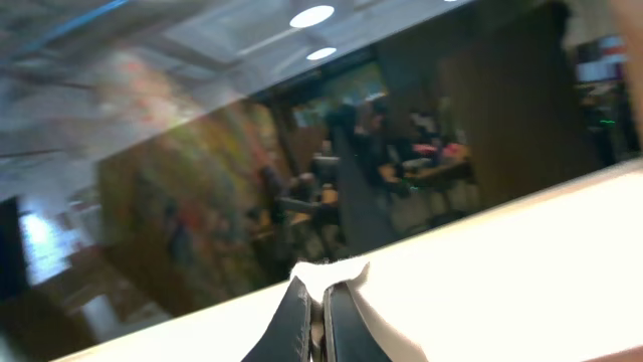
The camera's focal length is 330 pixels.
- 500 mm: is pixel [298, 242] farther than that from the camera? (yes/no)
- yes
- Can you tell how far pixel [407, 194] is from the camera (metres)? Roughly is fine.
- approx. 0.76 m
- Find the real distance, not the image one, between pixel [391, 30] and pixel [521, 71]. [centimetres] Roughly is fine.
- approx. 30 cm
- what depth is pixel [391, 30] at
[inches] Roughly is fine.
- approx. 28 in
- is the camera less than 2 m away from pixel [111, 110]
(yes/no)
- yes
